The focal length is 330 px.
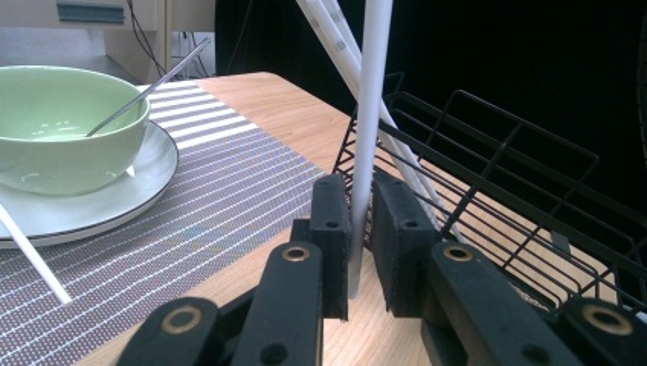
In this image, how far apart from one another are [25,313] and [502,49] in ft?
2.673

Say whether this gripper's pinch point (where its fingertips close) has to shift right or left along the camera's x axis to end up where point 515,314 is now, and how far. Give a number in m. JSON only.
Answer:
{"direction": "right", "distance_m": 0.022}

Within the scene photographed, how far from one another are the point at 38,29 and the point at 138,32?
0.892m

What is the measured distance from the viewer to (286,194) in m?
0.342

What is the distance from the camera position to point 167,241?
0.837 ft

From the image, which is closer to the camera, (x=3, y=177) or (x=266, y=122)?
(x=3, y=177)

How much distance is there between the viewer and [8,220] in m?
0.191

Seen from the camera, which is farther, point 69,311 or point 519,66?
point 519,66

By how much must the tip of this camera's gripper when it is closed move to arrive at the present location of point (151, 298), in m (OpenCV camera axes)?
(-0.123, 0.068, 0.103)

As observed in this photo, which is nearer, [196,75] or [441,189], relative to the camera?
[441,189]

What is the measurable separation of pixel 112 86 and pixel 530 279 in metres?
0.436

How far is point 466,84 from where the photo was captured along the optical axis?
0.763 meters

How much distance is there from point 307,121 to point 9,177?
0.339 m

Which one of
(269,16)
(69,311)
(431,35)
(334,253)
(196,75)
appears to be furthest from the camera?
(196,75)

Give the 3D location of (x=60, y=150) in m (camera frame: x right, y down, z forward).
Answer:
(-0.166, -0.021, 0.206)

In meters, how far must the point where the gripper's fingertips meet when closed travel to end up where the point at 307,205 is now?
0.225

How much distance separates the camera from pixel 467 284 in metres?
0.062

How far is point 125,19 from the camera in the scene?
1275mm

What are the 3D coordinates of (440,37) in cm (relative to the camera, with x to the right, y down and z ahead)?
(27.1, -34.1, 77.1)

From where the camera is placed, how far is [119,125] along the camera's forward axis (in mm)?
286

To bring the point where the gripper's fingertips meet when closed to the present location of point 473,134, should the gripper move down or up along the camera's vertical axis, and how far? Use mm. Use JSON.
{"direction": "up", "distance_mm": 47}

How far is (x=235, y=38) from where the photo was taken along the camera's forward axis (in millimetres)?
1383

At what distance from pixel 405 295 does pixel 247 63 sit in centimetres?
150.2

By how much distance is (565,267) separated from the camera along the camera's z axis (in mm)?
368

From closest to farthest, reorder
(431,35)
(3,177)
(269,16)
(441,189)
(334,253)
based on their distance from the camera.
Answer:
(334,253) → (3,177) → (441,189) → (431,35) → (269,16)

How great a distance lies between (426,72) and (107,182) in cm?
77.6

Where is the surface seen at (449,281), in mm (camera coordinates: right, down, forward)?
(24, 19, 63)
